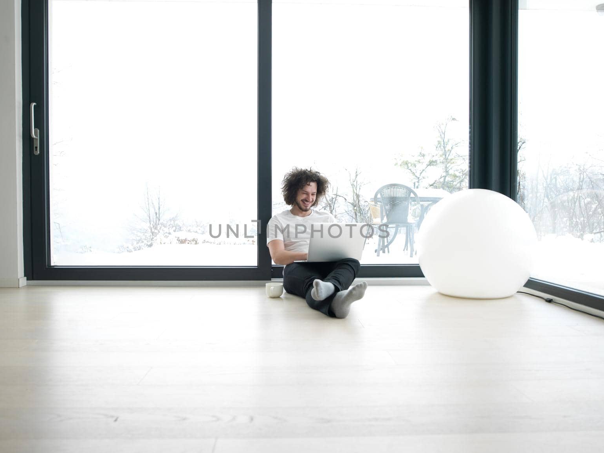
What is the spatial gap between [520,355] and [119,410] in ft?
4.41

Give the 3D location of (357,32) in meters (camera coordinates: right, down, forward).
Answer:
(0.41, -1.44, 3.34)

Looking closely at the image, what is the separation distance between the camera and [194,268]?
319 centimetres

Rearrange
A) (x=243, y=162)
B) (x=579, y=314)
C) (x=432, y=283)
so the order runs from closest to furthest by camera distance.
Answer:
(x=579, y=314) → (x=432, y=283) → (x=243, y=162)

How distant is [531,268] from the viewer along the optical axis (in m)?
2.59

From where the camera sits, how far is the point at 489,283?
258cm

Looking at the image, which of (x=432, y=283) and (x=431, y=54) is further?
(x=431, y=54)

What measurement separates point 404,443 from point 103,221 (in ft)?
9.46

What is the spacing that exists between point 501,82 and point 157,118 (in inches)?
98.6

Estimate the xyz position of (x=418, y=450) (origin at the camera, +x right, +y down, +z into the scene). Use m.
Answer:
(0.25, 0.48, 0.96)

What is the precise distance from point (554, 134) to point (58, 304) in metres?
3.06

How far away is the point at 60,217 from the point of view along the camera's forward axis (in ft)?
10.7

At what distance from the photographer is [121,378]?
1364mm

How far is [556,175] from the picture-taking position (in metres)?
2.71

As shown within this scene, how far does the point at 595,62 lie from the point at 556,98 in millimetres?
353

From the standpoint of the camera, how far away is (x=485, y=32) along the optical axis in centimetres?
333

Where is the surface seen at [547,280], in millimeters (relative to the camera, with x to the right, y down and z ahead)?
(1531, 335, 2823)

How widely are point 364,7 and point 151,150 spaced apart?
1.88 meters

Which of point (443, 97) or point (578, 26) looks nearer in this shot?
point (578, 26)

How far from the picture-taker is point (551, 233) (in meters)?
2.75

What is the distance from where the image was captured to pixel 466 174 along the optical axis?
3406 mm

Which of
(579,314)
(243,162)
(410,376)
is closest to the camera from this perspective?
(410,376)

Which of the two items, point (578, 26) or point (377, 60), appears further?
point (377, 60)
